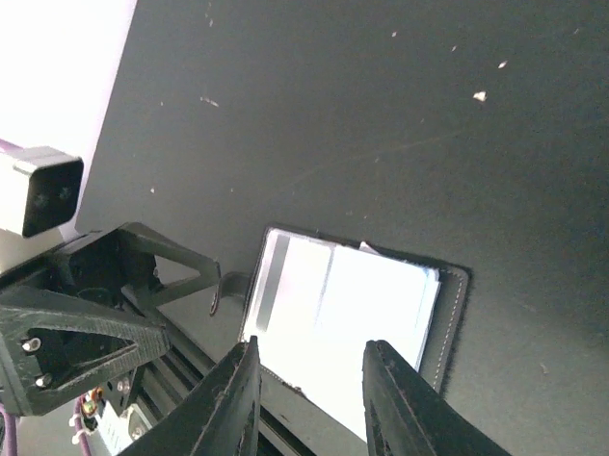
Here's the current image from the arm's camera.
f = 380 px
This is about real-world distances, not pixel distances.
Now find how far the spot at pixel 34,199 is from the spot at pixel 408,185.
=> 204 mm
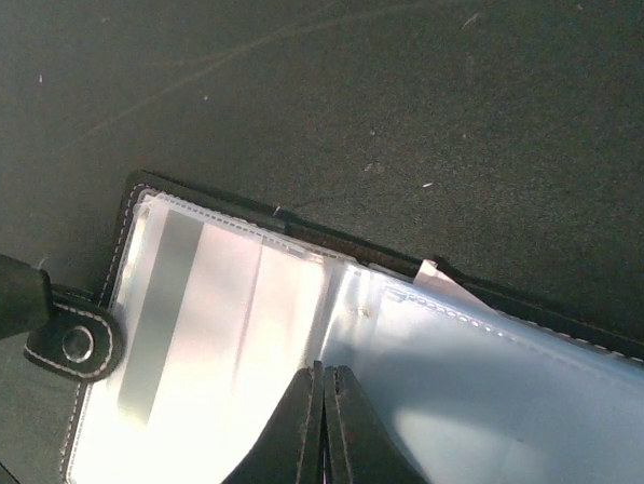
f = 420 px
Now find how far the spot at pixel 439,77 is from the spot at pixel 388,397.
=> 69 mm
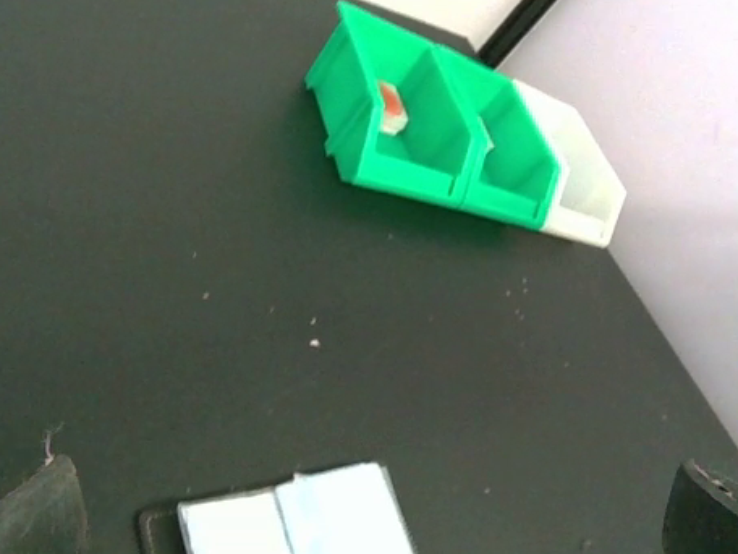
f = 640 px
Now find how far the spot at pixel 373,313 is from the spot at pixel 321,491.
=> 158 mm
